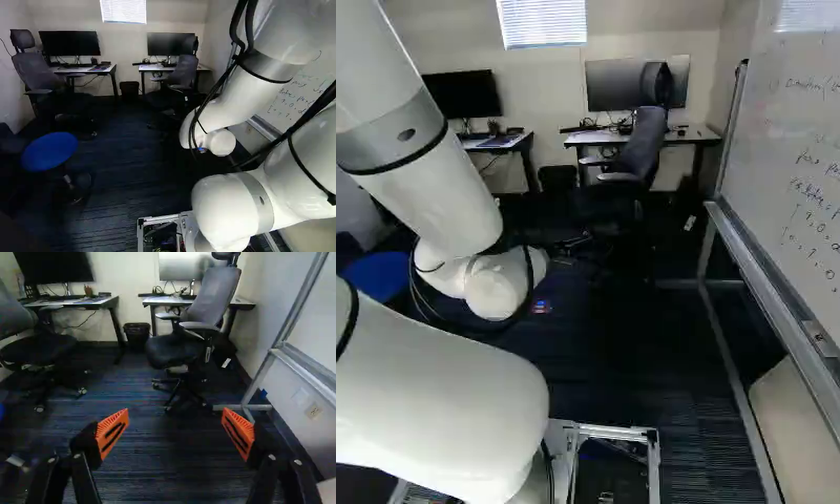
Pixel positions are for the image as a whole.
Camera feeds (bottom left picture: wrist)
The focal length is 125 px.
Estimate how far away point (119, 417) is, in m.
0.164
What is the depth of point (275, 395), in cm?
110.3
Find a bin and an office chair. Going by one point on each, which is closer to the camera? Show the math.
Bin: pixel (137, 335), depth ≈ 185.5 cm
Office chair: pixel (181, 346), depth ≈ 100.8 cm
Depths: 100.8 < 185.5
Closer: office chair
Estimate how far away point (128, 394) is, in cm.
134.0
